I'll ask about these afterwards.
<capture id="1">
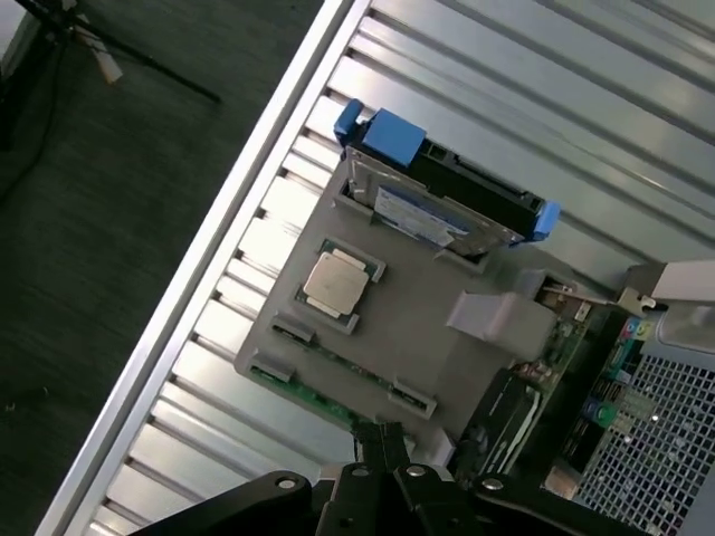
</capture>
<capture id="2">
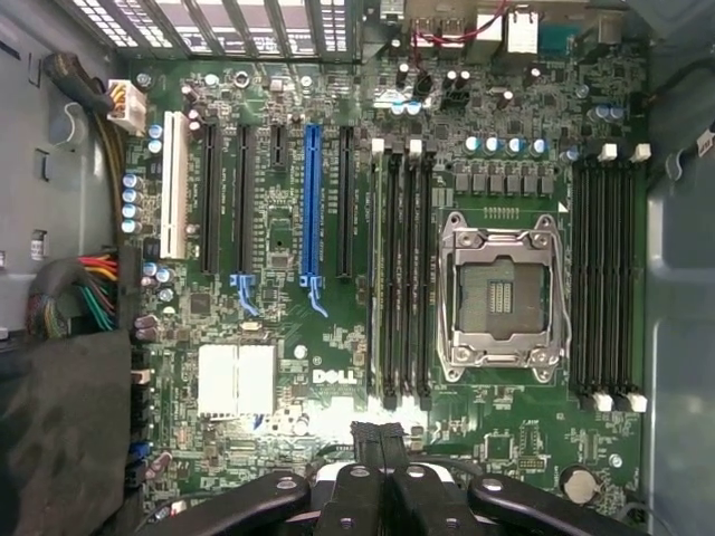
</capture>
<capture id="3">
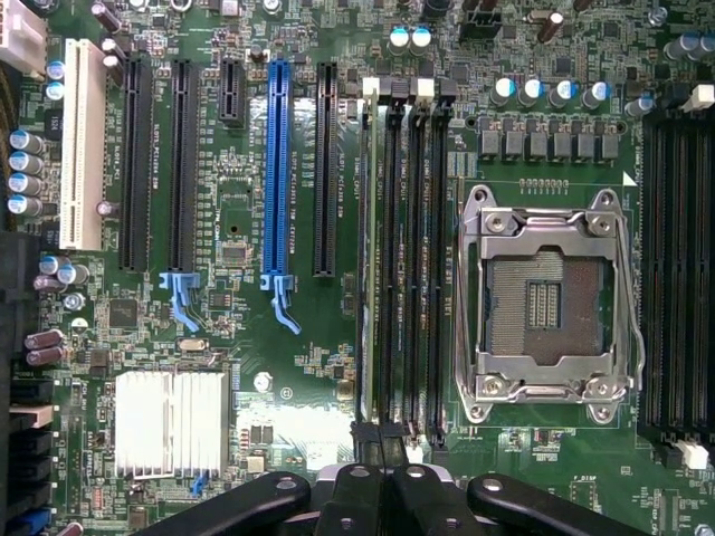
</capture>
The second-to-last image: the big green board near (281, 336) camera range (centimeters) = 27
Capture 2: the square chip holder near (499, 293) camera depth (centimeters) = 27
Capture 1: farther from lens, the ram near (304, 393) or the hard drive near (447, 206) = ram
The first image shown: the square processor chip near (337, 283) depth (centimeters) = 35
